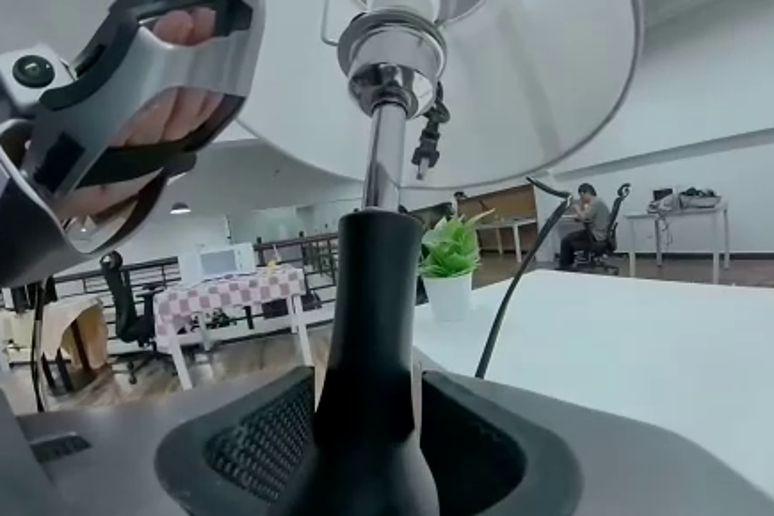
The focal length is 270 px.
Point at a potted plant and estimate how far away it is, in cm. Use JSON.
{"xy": [449, 257], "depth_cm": 54.7}
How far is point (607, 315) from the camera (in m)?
0.425
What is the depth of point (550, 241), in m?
4.054
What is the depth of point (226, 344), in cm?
257.2
